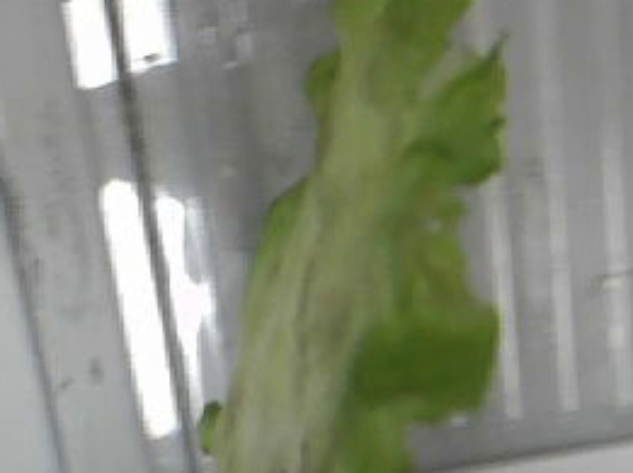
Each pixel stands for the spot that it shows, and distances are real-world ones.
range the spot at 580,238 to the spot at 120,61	94 millimeters
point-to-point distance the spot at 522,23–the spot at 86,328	102 millimeters
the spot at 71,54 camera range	220 millimeters
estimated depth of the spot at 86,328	234 millimeters
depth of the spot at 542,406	244 millimeters
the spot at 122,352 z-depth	236 millimeters
